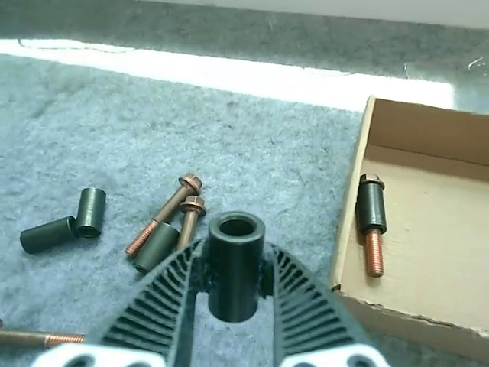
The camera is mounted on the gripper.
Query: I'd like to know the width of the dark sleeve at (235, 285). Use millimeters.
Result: 17 mm
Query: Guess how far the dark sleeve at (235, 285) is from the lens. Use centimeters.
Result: 11.4 cm
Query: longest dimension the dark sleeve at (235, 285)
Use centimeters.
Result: 3.9 cm
